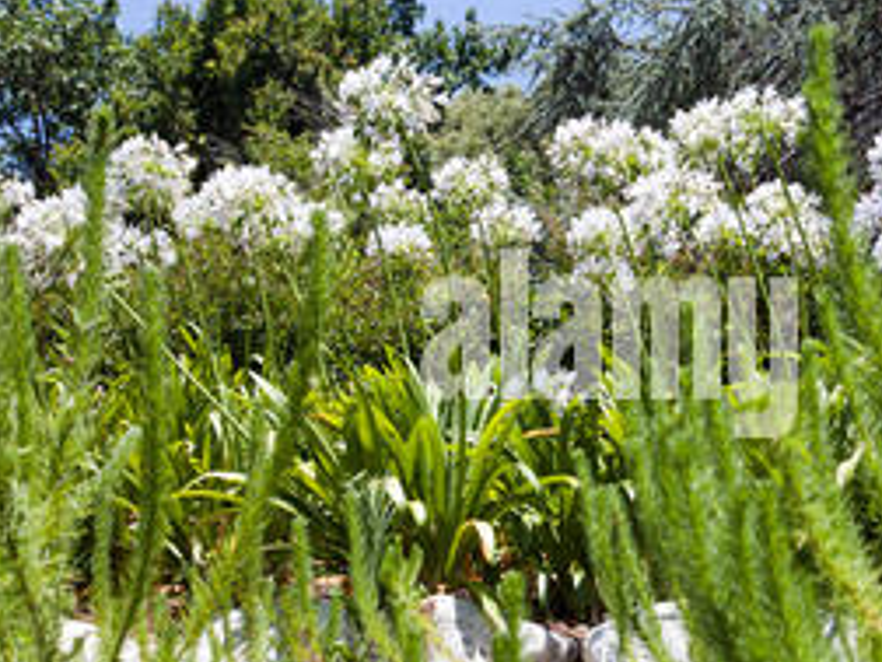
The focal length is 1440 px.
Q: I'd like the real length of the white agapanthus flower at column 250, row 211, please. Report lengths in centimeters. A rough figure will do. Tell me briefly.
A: Roughly 24 cm.
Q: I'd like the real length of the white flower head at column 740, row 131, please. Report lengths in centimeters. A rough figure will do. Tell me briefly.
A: Roughly 18 cm.
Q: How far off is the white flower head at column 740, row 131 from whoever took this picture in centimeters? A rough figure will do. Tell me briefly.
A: Estimated at 203 cm.
